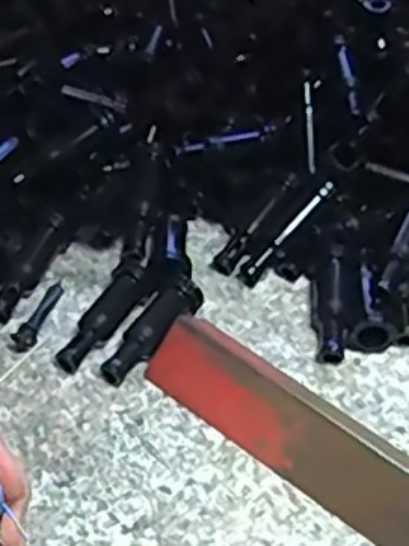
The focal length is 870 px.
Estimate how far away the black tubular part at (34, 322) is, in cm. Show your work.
Endpoints: (63, 287), (13, 350)
Real size ≈ 4.1 cm
Size in the image = sqrt((63 - 13)^2 + (350 - 287)^2) = 80 px
Distance = focal length * real size / size in the image = 870 * 4.1 / 80 = 44.6 cm
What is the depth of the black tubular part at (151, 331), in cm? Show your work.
Endpoints: (194, 284), (103, 379)
Real size ≈ 6.7 cm
Size in the image = sqrt((194 - 103)^2 + (379 - 284)^2) = 132 px
Distance = focal length * real size / size in the image = 870 * 6.7 / 132 = 44.2 cm
